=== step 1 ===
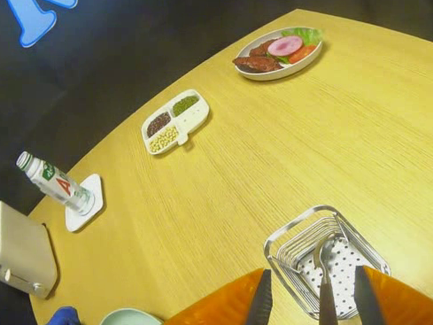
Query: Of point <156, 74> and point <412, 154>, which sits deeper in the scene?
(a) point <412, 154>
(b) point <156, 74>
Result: b
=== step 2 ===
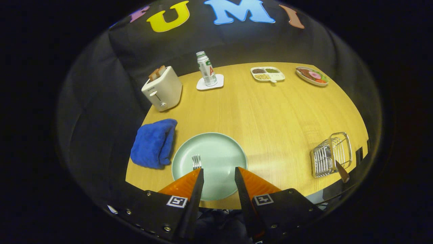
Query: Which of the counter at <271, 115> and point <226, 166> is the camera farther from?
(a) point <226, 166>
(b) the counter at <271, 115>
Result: b
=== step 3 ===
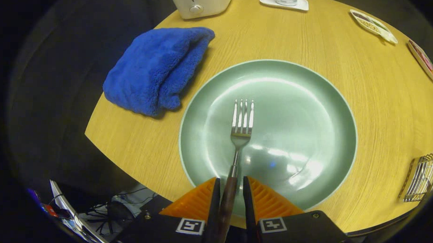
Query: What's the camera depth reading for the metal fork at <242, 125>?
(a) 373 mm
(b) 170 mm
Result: b
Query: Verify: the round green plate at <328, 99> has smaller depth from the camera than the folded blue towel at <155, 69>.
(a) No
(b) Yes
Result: b
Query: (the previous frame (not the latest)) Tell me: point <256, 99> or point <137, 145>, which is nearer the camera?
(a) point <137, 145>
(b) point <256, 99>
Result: a
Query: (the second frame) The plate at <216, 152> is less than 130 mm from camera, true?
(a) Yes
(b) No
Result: b
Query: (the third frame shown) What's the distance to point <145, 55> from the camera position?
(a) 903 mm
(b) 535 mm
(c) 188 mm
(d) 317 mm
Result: c
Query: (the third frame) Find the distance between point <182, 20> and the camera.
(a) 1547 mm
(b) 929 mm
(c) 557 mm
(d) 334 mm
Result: d
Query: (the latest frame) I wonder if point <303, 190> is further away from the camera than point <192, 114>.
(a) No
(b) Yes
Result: a
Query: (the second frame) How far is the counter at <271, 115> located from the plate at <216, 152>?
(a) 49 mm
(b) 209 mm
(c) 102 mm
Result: b
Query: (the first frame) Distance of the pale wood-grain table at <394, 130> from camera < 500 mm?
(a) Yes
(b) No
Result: a
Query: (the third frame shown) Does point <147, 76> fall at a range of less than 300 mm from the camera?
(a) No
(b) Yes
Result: b
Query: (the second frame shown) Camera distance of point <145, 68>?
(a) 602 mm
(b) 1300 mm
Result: a
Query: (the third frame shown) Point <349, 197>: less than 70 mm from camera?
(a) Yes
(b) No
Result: b
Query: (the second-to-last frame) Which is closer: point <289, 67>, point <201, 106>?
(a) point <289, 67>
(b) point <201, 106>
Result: b
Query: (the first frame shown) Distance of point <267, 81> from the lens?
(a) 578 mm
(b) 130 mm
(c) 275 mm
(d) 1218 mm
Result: a
